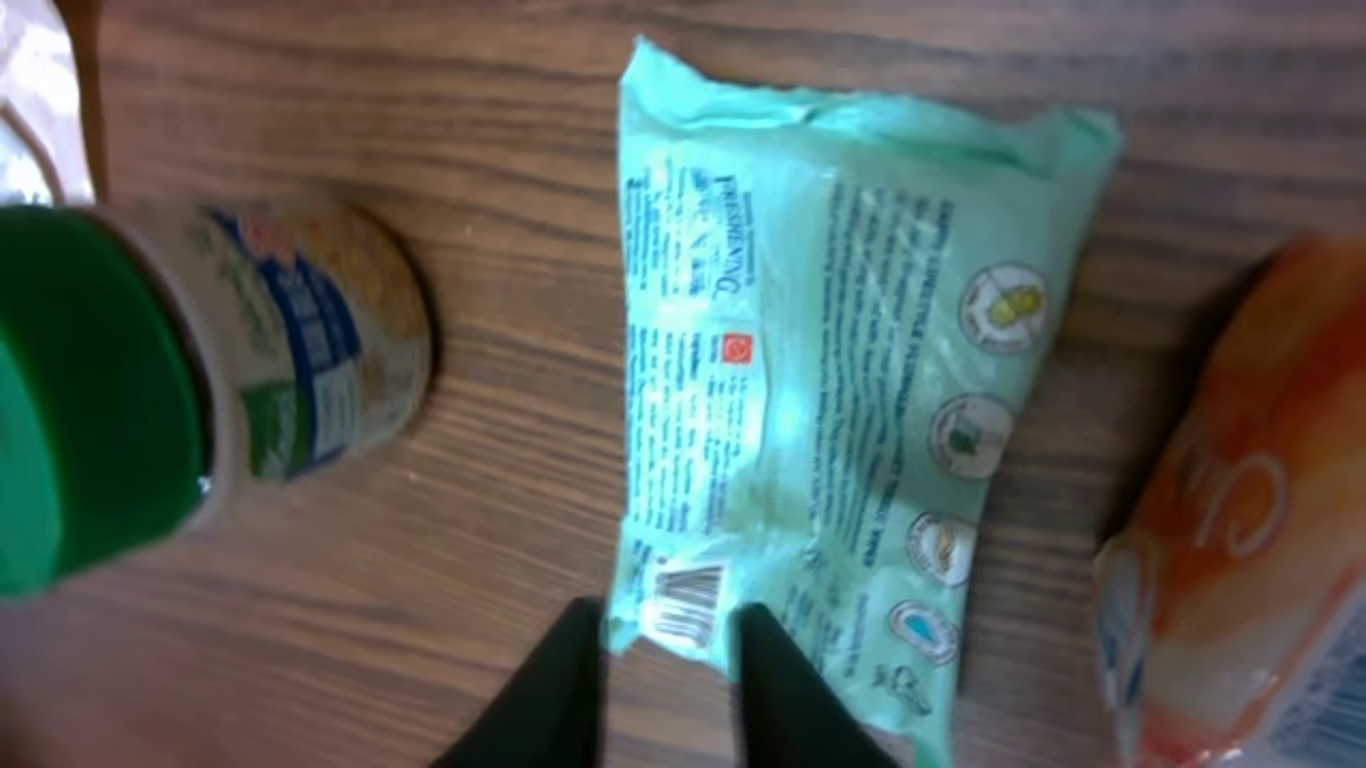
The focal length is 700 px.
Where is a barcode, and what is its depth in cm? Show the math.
Location: (686, 587)
Edges: (659, 604), (716, 607)
Apparent size = √((716 - 659)² + (607 - 604)²) = 57 px
Physical size ≈ 1.2 cm
Distance = focal length × physical size / apparent size = 700 × 1.2 / 57 = 14.7 cm
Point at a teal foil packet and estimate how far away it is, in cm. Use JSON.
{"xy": [856, 222], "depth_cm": 11.1}
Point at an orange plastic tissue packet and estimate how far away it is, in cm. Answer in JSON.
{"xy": [1230, 574], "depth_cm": 7.9}
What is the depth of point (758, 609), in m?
0.087
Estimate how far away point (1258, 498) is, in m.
0.079
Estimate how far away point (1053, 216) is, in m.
0.107
